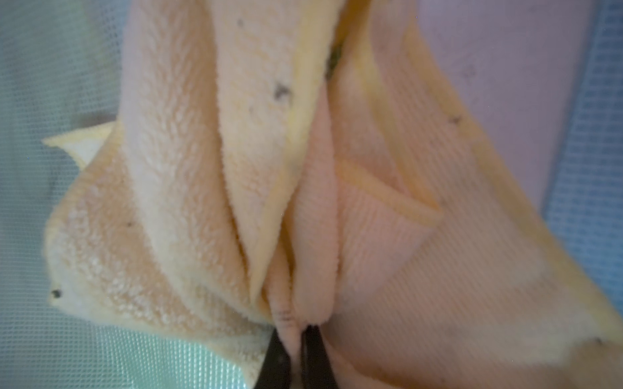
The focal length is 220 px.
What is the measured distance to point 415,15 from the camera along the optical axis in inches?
2.67

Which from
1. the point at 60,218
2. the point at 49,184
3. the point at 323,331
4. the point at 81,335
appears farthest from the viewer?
the point at 81,335

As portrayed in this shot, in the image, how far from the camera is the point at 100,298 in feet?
0.226

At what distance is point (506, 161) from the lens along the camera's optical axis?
0.233 ft

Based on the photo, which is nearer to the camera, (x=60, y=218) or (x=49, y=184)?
(x=60, y=218)

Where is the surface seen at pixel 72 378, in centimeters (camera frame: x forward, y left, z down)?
(14.5, 16.1, 11.6)

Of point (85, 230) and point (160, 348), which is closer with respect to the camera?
point (85, 230)

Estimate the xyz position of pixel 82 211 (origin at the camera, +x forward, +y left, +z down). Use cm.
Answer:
(6.6, 7.1, 0.5)

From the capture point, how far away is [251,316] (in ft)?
0.259

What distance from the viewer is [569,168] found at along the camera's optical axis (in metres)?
0.067

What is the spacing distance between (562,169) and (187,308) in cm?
12.4

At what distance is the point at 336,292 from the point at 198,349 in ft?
0.293

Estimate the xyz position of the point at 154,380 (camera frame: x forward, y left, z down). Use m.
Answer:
(0.128, 0.093, 0.102)

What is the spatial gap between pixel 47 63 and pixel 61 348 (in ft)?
0.541

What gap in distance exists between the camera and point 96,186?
0.221 feet

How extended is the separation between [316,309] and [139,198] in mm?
65

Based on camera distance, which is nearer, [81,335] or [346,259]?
[346,259]

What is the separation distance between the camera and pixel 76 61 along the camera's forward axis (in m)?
0.099

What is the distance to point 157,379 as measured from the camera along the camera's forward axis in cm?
12.8

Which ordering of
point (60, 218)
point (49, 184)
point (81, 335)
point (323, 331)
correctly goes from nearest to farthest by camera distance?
1. point (60, 218)
2. point (323, 331)
3. point (49, 184)
4. point (81, 335)

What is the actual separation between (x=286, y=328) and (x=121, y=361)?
13.4cm

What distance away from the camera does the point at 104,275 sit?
0.227ft

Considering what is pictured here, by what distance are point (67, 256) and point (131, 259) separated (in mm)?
16
